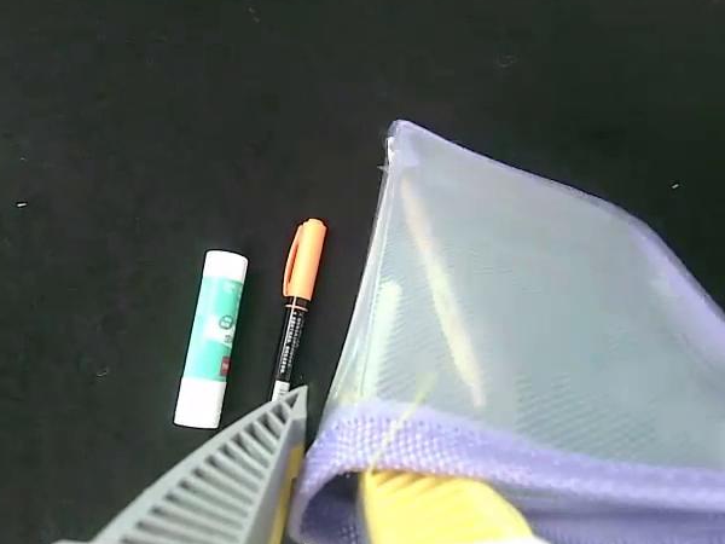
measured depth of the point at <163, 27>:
0.28 m
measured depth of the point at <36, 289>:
0.26 m
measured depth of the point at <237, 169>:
0.28 m
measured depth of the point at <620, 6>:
0.31 m
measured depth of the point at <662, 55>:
0.31 m
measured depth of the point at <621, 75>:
0.30 m
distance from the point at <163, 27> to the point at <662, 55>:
0.27 m
